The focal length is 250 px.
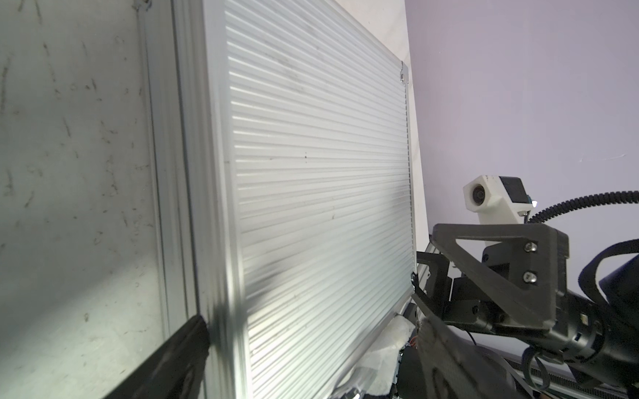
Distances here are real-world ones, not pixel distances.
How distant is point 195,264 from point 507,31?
22.38 inches

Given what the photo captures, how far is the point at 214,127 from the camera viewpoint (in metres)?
0.084

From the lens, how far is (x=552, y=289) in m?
0.171

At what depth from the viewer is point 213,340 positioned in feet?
0.298

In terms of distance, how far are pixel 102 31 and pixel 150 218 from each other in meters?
0.083

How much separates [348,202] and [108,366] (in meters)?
0.137

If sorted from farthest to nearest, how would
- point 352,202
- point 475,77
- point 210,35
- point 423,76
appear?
1. point 423,76
2. point 475,77
3. point 352,202
4. point 210,35

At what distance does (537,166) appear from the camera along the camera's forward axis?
1.461 feet

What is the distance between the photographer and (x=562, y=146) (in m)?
0.419

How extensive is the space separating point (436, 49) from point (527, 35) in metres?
0.139

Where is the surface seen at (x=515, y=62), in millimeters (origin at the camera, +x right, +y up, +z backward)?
(340, 223, -418)

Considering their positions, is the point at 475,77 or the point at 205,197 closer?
the point at 205,197

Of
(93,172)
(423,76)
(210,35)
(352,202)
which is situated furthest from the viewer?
(423,76)

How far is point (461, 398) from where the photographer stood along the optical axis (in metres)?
0.071

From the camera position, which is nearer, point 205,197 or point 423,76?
point 205,197

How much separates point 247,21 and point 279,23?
17mm

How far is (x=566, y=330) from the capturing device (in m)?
0.184

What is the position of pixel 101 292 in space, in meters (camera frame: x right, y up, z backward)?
(-0.098, -0.039, -0.111)

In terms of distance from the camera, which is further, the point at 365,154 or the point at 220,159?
the point at 365,154

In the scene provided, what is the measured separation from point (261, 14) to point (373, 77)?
9.9 cm

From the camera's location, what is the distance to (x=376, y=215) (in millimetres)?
180

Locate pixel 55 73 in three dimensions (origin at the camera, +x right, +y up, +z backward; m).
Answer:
(-0.107, 0.048, -0.097)

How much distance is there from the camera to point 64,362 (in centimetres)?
10.3
